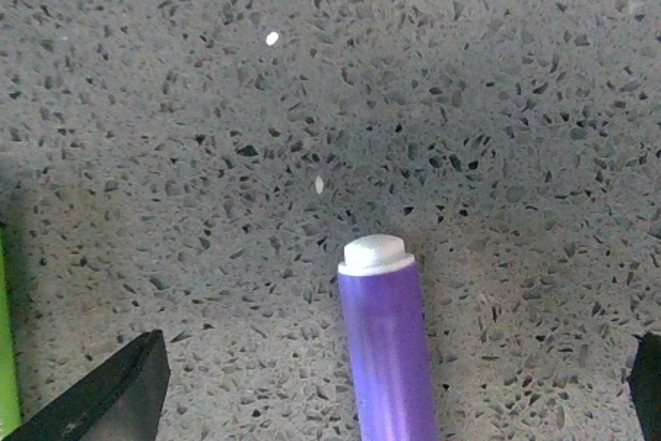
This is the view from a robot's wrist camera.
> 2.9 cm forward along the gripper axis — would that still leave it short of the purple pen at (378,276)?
No
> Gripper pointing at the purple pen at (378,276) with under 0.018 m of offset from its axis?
Yes
